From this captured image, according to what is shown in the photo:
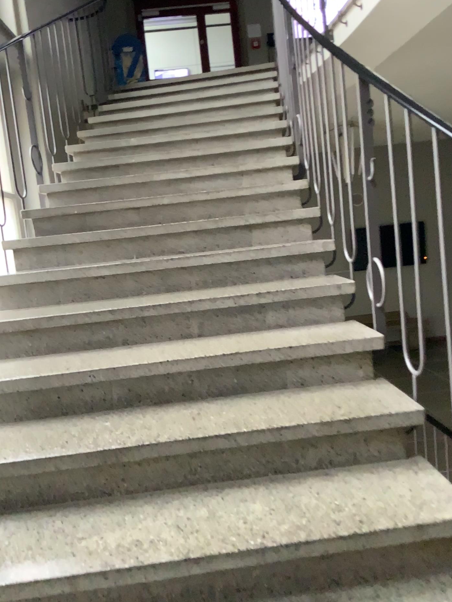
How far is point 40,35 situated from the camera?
3395 mm

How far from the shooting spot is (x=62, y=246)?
8.68ft

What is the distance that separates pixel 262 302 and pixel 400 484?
89 cm

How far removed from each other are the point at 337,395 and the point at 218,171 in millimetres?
1938

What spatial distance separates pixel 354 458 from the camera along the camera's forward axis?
1.53 meters

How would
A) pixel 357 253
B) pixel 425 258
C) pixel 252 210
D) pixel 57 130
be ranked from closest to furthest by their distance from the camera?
pixel 425 258
pixel 357 253
pixel 252 210
pixel 57 130

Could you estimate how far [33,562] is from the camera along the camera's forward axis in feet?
3.95

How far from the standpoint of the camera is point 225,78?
16.0 ft

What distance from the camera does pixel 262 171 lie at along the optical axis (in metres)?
3.10

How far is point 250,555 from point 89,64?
434 centimetres

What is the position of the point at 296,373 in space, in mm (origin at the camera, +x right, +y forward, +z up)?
(245, 1794, -251)

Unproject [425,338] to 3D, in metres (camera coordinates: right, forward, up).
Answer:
(0.60, 1.54, -0.11)

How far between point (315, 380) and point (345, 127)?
102 centimetres

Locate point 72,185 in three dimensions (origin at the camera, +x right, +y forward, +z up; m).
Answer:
(-0.94, 3.14, 0.70)

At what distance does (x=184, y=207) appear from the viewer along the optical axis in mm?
2870

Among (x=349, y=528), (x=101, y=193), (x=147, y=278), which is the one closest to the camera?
(x=349, y=528)

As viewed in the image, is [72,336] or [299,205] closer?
[72,336]

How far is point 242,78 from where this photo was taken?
15.7 feet

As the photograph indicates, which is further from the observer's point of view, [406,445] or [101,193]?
[101,193]

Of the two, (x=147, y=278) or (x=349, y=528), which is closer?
(x=349, y=528)

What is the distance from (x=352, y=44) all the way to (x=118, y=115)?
1.99 m

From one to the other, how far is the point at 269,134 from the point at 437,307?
2.46m

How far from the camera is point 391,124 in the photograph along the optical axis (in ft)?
5.17
